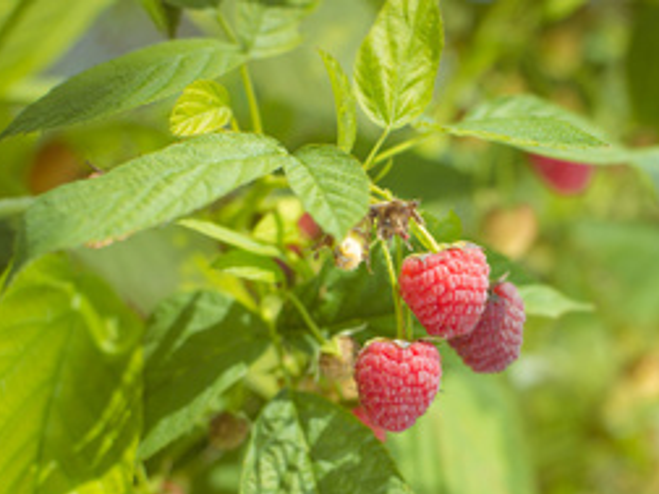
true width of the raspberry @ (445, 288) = 1.9 centimeters
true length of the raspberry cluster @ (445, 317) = 4.3 centimeters
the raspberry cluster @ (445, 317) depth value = 32.6 centimeters
